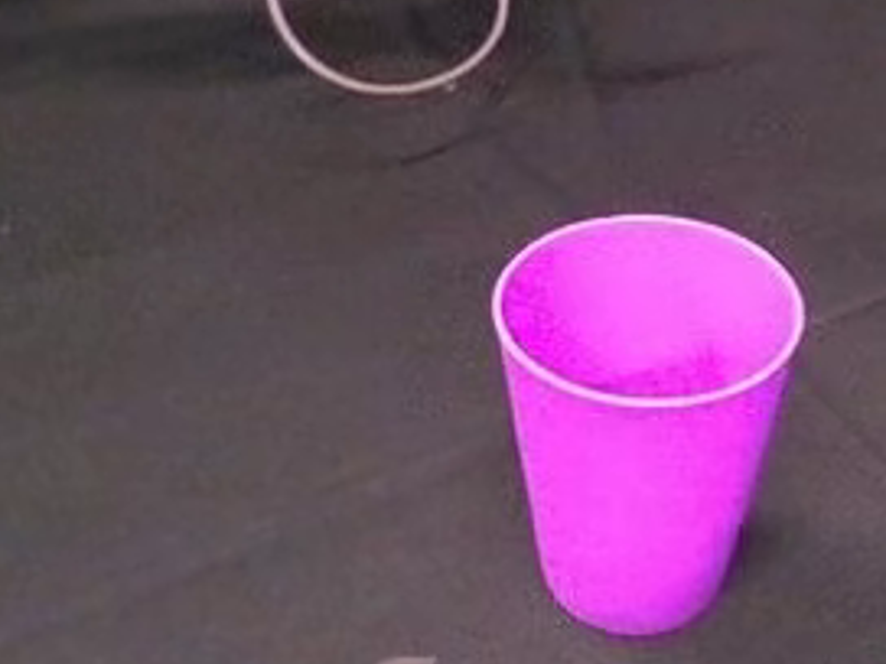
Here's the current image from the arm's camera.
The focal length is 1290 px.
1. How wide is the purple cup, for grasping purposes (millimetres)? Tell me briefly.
Best guess: 55 millimeters.
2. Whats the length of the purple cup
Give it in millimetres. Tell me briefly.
92 millimeters or so.
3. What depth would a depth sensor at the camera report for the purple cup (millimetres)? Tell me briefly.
Depth: 304 millimeters.
